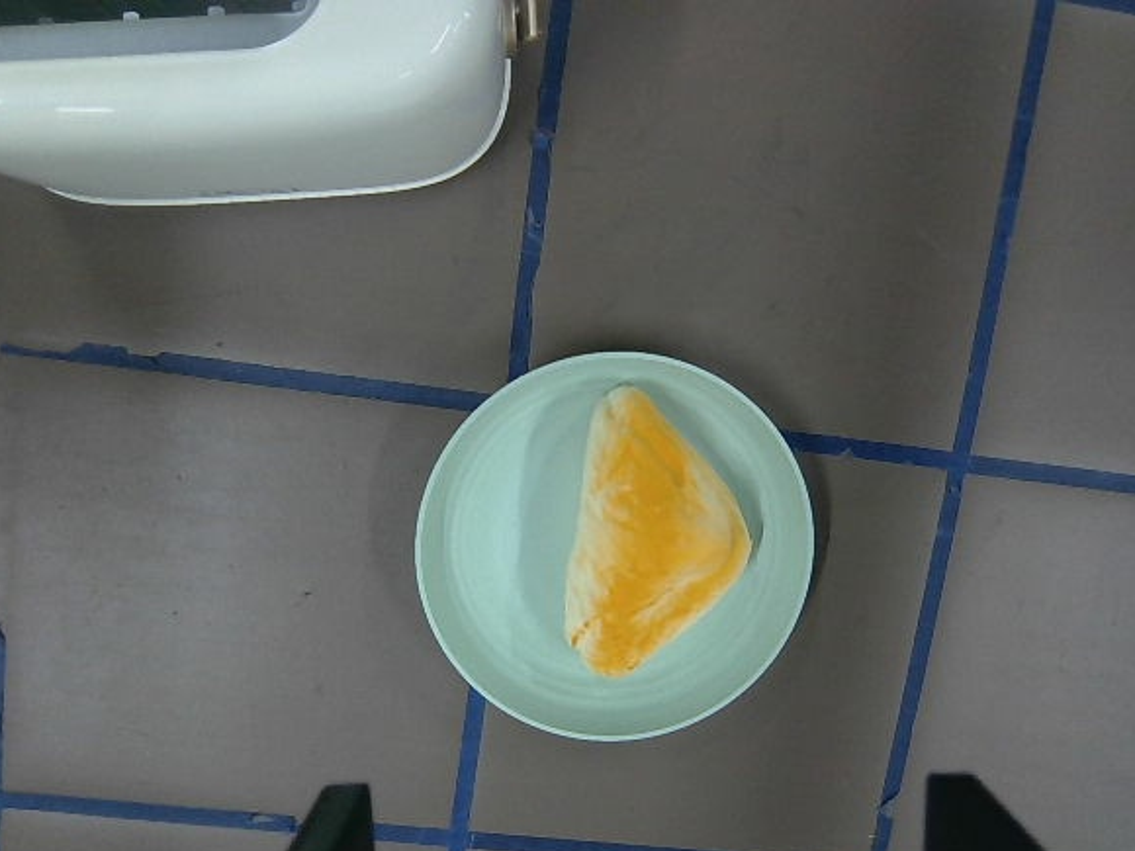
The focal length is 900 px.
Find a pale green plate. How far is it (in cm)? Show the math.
Position in the image: (496, 533)
Edge pixels: (415, 545), (813, 545)
Span in the image = 813 - 415 = 398 px
Actual span ≈ 20.1 cm
Distance = focal length · actual span / span in the image = 900 · 20.1 / 398 = 45.5 cm
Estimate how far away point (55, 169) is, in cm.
33.1
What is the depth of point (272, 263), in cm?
43.9
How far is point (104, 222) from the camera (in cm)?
43.0
